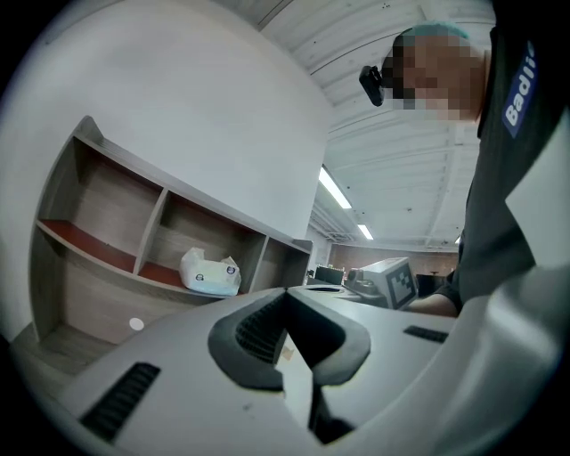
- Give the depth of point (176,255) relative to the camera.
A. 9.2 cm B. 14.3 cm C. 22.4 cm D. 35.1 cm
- D
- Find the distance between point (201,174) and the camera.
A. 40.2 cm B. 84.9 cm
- A
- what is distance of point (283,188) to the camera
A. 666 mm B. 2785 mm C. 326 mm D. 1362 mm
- A
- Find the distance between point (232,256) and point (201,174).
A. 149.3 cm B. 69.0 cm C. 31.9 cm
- C
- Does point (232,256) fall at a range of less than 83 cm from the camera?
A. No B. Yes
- B
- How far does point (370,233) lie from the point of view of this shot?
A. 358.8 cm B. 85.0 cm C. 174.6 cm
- A
